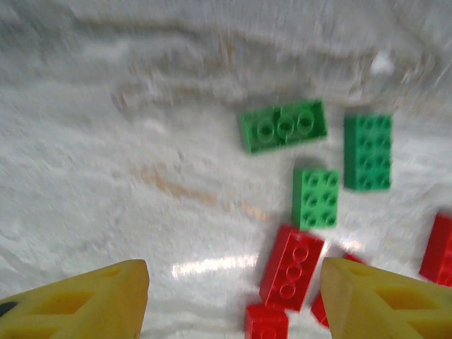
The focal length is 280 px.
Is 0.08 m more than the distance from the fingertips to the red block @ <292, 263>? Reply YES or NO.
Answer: NO
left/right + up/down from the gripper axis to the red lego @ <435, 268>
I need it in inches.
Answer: Right by 7.3 in, down by 4.6 in
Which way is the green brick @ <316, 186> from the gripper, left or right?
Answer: Right
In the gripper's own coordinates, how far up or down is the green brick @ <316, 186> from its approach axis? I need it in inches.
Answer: Down by 1.4 in
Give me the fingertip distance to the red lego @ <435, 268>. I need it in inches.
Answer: Roughly 9.9 in
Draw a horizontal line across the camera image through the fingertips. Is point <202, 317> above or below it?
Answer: Below
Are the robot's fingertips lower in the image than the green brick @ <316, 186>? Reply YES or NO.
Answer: YES
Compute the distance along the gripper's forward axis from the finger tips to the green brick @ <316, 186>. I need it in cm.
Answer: Roughly 12.4 cm
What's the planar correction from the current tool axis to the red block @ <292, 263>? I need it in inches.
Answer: Right by 1.9 in, down by 3.6 in
